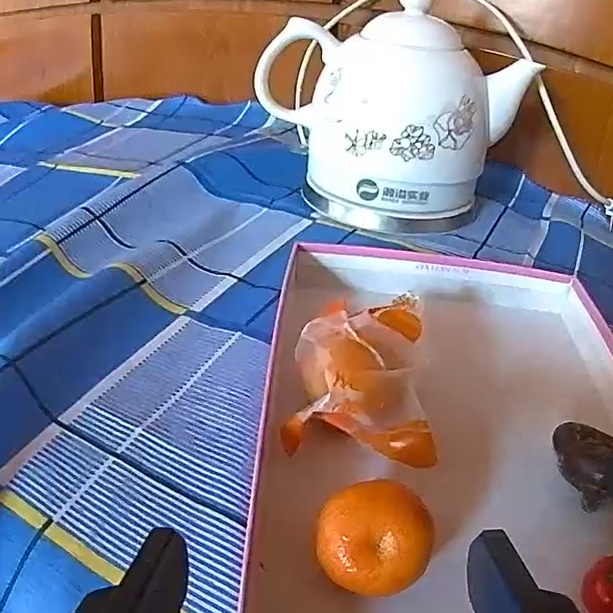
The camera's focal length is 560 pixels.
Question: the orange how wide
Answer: 4.1 cm

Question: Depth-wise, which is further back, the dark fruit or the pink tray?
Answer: the dark fruit

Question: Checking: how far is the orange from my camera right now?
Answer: 18.0 cm

